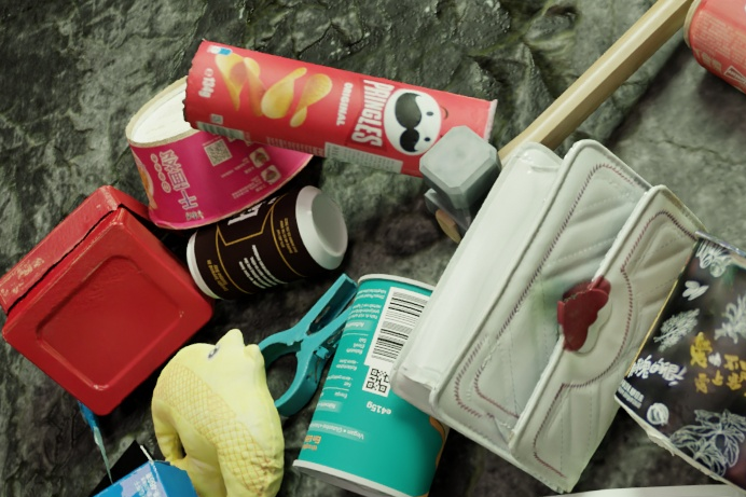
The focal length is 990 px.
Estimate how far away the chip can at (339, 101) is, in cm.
76.9
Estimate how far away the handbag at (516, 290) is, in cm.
64.2
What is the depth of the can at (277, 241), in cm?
85.0
